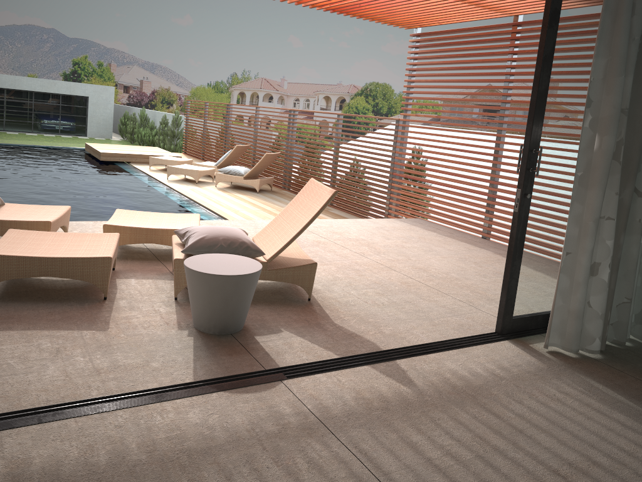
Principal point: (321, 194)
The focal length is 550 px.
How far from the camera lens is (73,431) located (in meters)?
2.18

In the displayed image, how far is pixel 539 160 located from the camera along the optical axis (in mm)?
3517

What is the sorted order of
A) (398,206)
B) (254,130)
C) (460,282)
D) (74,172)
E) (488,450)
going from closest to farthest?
(488,450)
(460,282)
(398,206)
(74,172)
(254,130)

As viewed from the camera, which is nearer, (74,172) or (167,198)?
(167,198)

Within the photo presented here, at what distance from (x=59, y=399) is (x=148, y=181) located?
915 centimetres

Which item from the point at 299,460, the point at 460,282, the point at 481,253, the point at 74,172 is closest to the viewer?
the point at 299,460

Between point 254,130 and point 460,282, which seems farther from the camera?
point 254,130

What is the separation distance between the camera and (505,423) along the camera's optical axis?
102 inches

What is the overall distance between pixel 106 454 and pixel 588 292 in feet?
9.53

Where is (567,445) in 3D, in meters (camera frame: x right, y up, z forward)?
(1.09, -1.11, 2.45)

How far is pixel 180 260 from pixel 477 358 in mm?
2005

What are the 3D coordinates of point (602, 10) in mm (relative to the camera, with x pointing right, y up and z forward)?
(1646, 1073, 3242)

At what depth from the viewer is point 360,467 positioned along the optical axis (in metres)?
2.14

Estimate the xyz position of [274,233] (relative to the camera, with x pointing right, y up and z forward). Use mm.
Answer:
(-367, -304, 4353)

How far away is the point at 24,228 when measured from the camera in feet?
14.4

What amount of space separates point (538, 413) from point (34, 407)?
7.60 ft

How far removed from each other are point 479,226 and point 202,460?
18.9 ft

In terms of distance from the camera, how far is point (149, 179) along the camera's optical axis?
1146 centimetres

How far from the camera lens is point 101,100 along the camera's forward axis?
2939 cm

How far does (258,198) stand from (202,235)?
661 centimetres

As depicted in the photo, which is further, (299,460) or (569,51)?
(569,51)

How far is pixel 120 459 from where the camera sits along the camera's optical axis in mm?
2041

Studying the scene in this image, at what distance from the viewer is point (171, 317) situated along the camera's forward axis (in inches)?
137
